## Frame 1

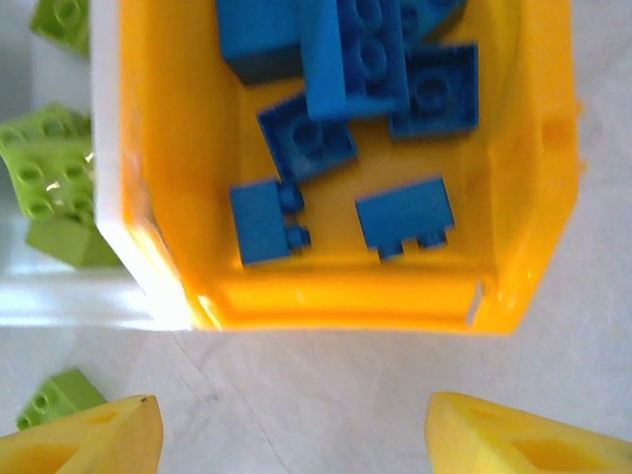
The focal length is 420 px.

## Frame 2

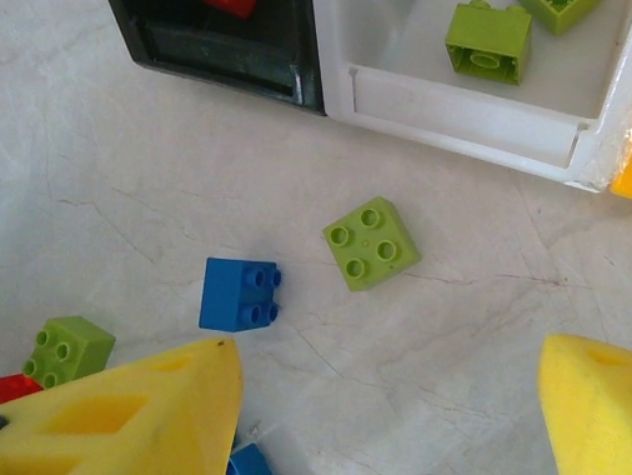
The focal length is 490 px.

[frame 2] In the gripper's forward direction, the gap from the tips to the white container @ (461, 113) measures 0.12m.
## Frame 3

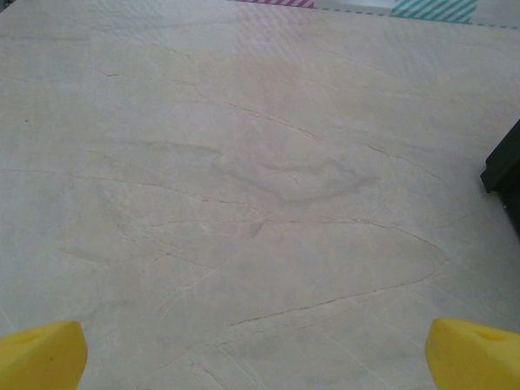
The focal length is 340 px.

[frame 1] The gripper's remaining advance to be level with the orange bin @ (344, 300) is 0.06m.
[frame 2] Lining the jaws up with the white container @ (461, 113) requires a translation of 0.03m to the right and 0.01m up.
